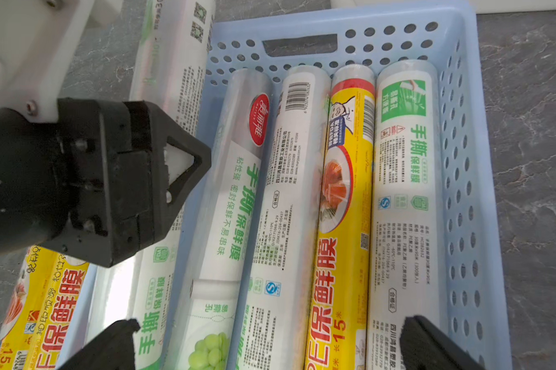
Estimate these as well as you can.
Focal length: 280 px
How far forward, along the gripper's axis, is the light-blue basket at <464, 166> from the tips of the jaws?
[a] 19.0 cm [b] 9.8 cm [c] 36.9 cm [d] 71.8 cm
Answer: b
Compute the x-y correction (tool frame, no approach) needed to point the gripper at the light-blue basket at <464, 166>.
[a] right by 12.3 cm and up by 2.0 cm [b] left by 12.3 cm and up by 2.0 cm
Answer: a
